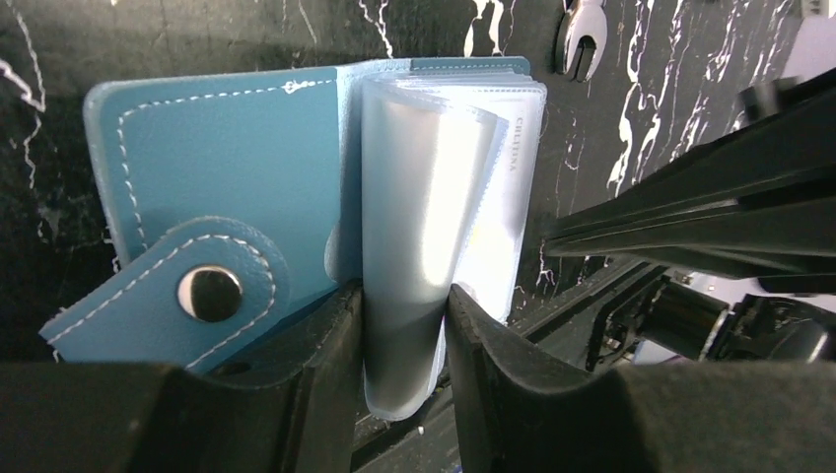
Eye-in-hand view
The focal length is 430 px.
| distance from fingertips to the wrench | 14.6 centimetres |
